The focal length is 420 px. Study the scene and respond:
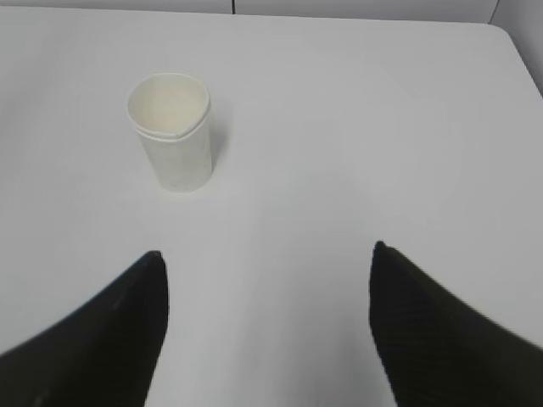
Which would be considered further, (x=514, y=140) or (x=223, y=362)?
(x=514, y=140)

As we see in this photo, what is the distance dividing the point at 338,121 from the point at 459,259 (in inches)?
7.41

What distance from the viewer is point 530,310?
327mm

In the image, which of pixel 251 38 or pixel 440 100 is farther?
pixel 251 38

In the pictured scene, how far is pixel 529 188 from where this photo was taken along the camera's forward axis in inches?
15.79

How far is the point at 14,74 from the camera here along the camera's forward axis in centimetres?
49.5

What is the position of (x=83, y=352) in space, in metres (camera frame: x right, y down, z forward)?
(-0.032, 0.028, 0.072)

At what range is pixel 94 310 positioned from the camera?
0.281 feet

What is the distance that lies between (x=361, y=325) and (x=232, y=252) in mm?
119

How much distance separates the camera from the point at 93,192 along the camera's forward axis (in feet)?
1.287

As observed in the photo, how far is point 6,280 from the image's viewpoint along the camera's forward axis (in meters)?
0.337

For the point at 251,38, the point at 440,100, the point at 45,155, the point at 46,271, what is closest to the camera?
the point at 46,271

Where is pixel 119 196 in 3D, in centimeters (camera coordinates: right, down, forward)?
(-14.4, 0.7, 38.9)

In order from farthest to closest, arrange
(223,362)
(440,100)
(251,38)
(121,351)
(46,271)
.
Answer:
(251,38) → (440,100) → (46,271) → (223,362) → (121,351)

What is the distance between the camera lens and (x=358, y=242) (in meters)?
0.363

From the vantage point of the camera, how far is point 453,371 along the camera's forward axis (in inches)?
3.02

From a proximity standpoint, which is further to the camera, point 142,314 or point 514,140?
point 514,140

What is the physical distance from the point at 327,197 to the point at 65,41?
1.310 ft

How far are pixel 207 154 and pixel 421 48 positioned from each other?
333 millimetres

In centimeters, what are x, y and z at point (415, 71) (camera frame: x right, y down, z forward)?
(17.3, -14.2, 51.0)

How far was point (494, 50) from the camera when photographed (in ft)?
1.766

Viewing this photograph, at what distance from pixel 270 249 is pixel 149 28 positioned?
1.210 ft

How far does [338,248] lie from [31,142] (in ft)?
1.069
